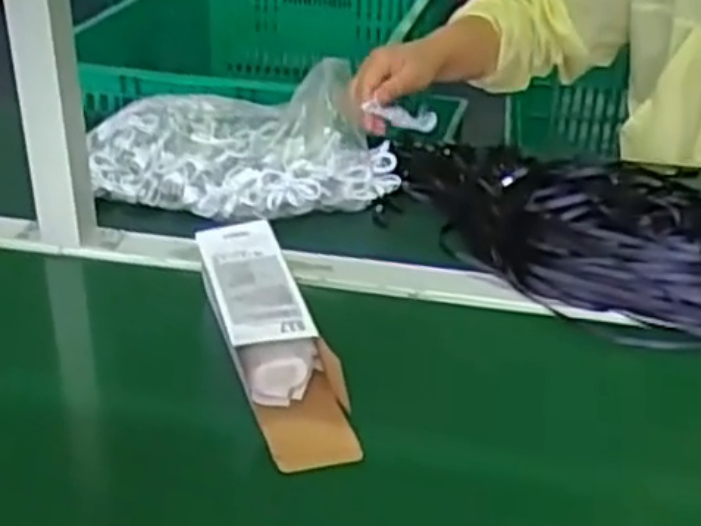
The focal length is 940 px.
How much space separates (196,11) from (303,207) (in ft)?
3.167

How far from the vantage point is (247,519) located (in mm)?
657

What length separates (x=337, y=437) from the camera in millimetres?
659

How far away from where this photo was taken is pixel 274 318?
68.7cm

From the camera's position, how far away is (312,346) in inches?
27.24

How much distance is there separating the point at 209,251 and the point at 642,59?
2.112 ft

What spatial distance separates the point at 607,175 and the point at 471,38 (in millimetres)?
255

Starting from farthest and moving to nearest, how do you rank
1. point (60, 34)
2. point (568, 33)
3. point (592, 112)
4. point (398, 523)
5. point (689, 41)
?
1. point (592, 112)
2. point (568, 33)
3. point (689, 41)
4. point (60, 34)
5. point (398, 523)

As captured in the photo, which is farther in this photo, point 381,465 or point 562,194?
point 562,194

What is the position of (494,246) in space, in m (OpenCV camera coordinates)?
(0.131, -0.015, 0.867)

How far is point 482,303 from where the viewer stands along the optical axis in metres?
0.815

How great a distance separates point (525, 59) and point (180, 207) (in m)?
0.501

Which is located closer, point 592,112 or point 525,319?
point 525,319

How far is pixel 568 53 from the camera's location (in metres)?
1.211

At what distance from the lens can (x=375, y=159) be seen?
39.24 inches

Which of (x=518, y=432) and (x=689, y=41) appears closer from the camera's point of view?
(x=518, y=432)

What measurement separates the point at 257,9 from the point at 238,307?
51.81 inches

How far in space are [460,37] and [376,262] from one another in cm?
35.2

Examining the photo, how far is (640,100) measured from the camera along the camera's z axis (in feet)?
3.868

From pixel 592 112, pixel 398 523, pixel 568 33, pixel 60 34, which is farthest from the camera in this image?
pixel 592 112

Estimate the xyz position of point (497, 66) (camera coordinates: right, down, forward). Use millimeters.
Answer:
(177, -237, 1147)

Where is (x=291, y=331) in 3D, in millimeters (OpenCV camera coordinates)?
(-42, 49, 678)

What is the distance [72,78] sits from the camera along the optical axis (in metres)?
0.817
